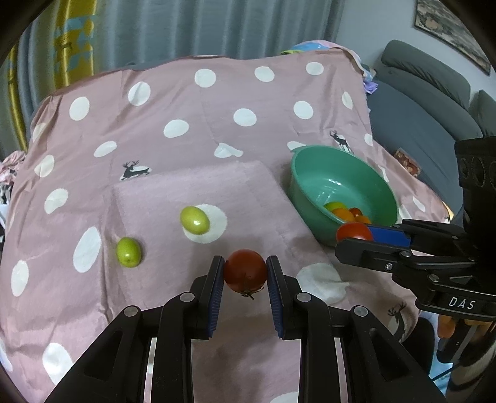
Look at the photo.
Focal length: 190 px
Is the pink polka-dot cloth near (x=192, y=124) positioned nearer to the camera than the red tomato near (x=245, y=271), or farther away from it? Answer with closer or farther.

farther

Can you confirm whether the red tomato near (x=245, y=271) is wider than 1 centimetre?

yes

is the pink polka-dot cloth near (x=192, y=124) down or up from the red tomato near (x=245, y=271) in the frame

up

